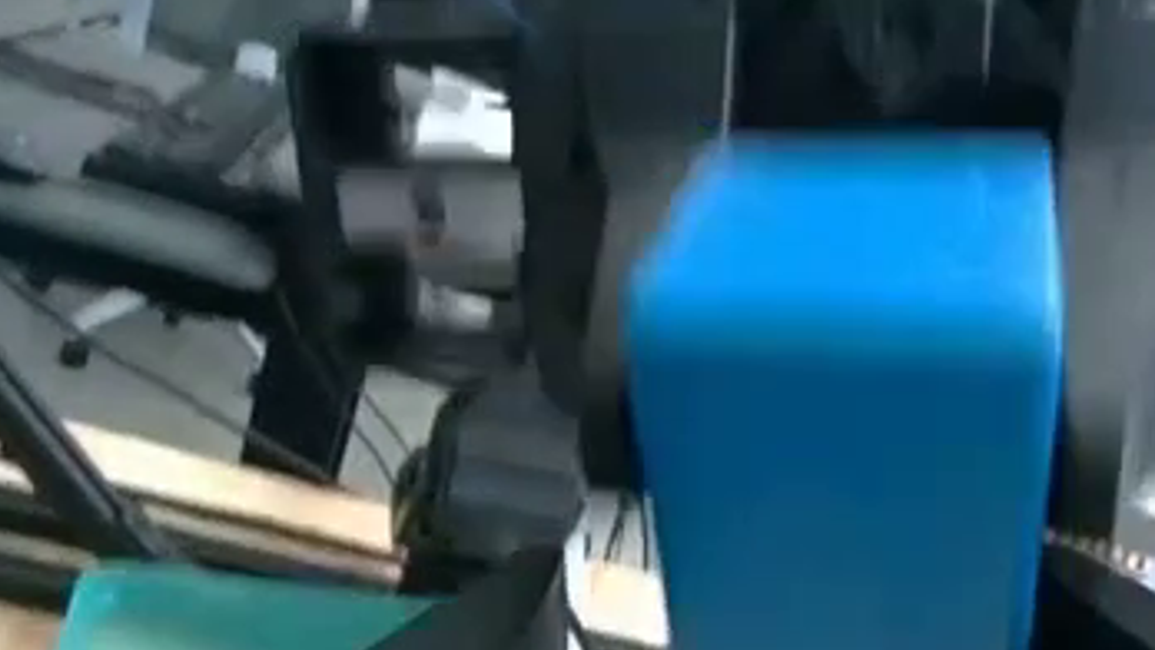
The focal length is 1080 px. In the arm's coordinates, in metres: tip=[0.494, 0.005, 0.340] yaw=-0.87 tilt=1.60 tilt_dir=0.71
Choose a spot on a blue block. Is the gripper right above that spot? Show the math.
Blue block: at (844, 293)
Spot straight below the gripper: (789, 593)
Error right in the image ≈ -0.012 m, after correcting for the viewing angle (in raw pixels, the point is right of the landing spot)
Error up in the image ≈ -0.025 m, after correcting for the viewing angle (in raw pixels, the point is above the landing spot)
Image right, in the arm's axes = (cos(yaw), sin(yaw)) = (cos(-0.87), sin(-0.87)) = (0.645, -0.764)
Image up, in the arm's axes = (-sin(yaw), cos(yaw)) = (0.764, 0.645)
Move = error right × image right + error up × image up = -0.012 × (0.645, -0.764) + (-0.025) × (0.764, 0.645) = (-0.027, -0.007) m
New position = tip + move = (0.494, 0.005) + (-0.027, -0.007) = (0.467, -0.002) m
Distance to move = √((-0.027)² + (-0.007)²) = 0.028 m
Lined up (within 0.02 m)? 0.028 ≥ 0.02, so no
